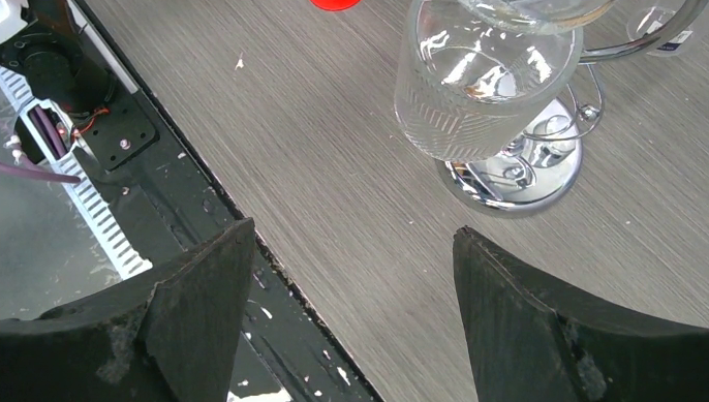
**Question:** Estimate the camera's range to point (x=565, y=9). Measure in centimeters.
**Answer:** ~12.0cm

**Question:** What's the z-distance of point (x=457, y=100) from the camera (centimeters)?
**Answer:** ~16.2cm

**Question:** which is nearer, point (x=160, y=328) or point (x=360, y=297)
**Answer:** point (x=160, y=328)

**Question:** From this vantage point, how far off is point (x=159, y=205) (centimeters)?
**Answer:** ~47.9cm

